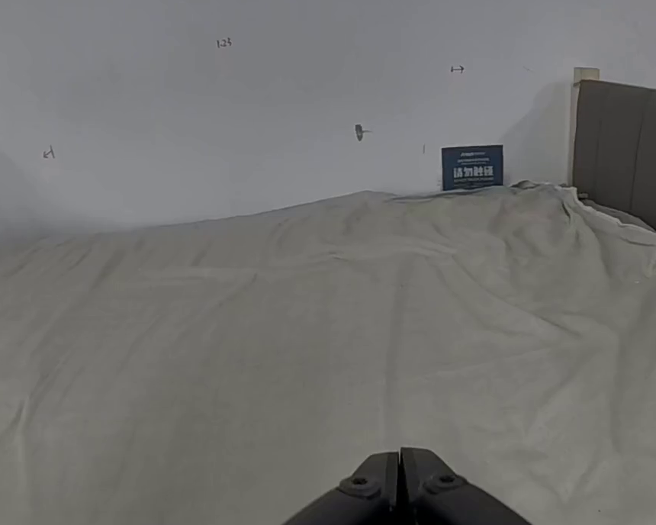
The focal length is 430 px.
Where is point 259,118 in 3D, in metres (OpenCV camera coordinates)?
(-0.191, -0.382, 1.122)

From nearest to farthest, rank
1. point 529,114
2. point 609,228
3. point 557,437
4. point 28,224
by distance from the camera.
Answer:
point 557,437, point 609,228, point 529,114, point 28,224

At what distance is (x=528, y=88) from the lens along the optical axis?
3.396 ft

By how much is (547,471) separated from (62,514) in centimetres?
49.8

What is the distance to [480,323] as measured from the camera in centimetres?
54.8

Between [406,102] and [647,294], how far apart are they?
2.582 feet

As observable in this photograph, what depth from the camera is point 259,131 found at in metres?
1.136

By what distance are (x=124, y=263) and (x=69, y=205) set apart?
1.713 ft

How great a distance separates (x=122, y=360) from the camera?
0.594 m

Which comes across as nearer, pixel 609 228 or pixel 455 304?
pixel 455 304

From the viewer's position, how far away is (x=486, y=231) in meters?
0.808

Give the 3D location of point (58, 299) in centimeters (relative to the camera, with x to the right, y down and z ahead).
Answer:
(-57.1, 7.4, 80.9)

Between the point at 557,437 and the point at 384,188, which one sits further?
the point at 384,188

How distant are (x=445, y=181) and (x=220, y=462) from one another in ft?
3.190

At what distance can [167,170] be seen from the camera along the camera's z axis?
119.1 centimetres

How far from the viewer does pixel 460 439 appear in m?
0.397

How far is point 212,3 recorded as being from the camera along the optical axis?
3.261 feet

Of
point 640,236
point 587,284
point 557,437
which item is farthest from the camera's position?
point 640,236

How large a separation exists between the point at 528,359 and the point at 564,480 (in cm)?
17.0

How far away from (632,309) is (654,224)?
0.278 metres

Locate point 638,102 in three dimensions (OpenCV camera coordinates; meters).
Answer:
(0.601, -0.327, 0.667)

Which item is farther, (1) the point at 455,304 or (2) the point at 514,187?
(2) the point at 514,187

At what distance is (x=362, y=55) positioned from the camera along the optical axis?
1038mm
